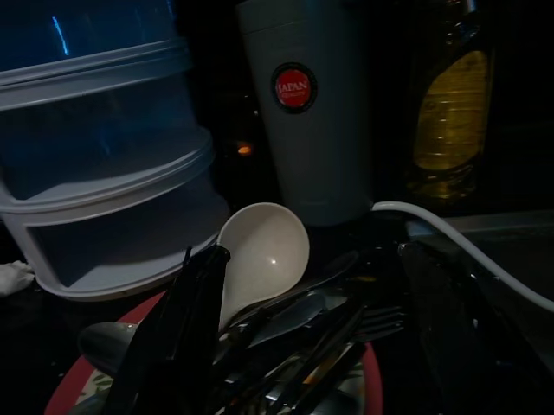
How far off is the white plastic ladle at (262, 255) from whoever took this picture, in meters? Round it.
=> ~0.29 meters
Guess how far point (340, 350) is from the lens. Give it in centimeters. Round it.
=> ~23 centimeters
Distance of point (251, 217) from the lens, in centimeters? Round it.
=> ~28 centimeters
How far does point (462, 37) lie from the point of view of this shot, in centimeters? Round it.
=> ~35 centimeters
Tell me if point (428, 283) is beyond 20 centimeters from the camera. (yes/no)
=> no
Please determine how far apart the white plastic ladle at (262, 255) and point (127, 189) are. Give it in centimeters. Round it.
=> ~13 centimeters
